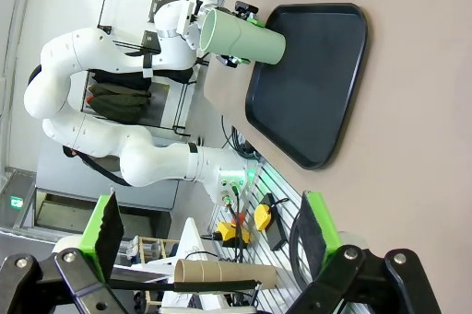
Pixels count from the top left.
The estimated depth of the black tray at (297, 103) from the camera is 0.578 m.
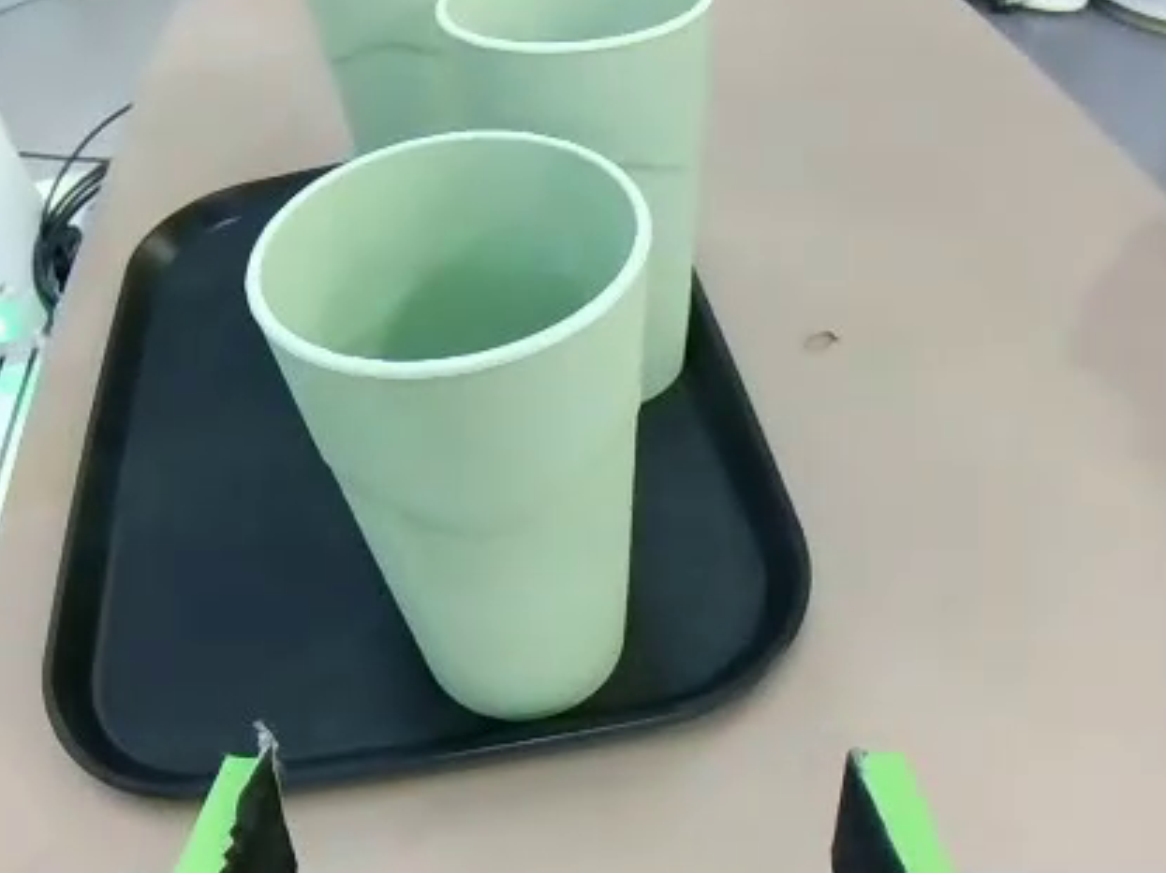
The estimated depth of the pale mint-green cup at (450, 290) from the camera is 0.266 m.
